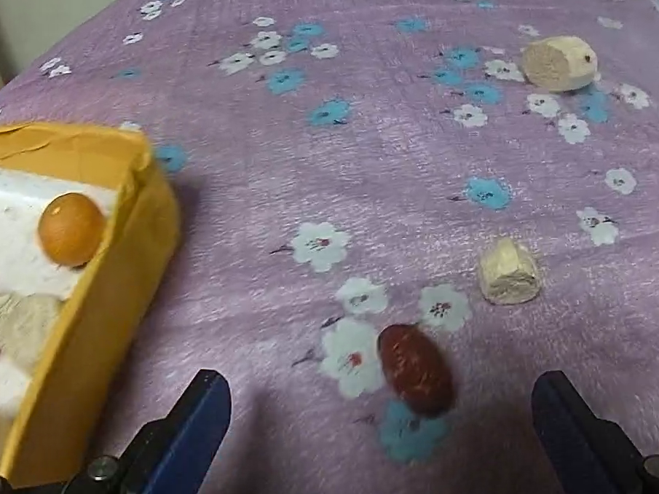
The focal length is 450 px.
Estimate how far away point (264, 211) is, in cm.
18.0
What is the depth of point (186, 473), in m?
0.08
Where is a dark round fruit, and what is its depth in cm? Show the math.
Location: (416, 367)
Edges: (389, 326), (442, 411)
Apparent size = sqrt((442 - 389)^2 + (411 - 326)^2) = 100 px
Real size: about 3.0 cm
Depth = focal length * real size / apparent size = 450 * 3.0 / 100 = 13.5 cm
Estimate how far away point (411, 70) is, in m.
0.25
